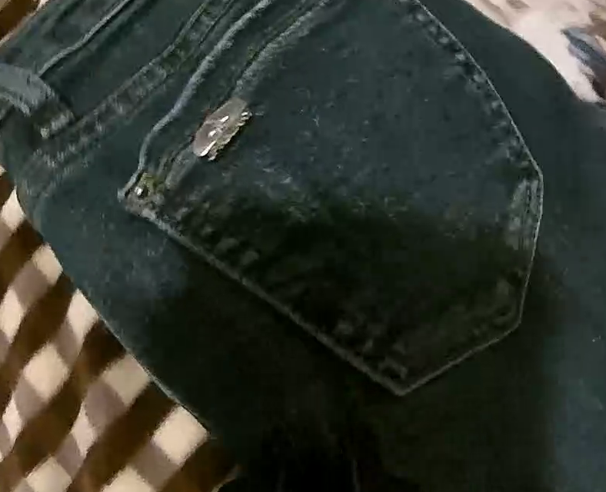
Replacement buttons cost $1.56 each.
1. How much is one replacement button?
One replacement button costs $1.56.
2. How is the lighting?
Dim, with dark shadows
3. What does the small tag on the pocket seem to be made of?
Shiny metal
4. Find the depth of the pants near (386, 272). Give it in metres.
0.132 m
5. does the back pocket near (347, 226) sit further than 0.18 m away from the lens
(Y/N)
N
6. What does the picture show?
A close-up of dark jeans, with a pocket bearing a small shiny tag, lying on a brown-and-cream checked fabric.
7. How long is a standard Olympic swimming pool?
50 metres
8. What depth does the camera see the surface at (511, 100) at? Give it in metres.
0.144 m
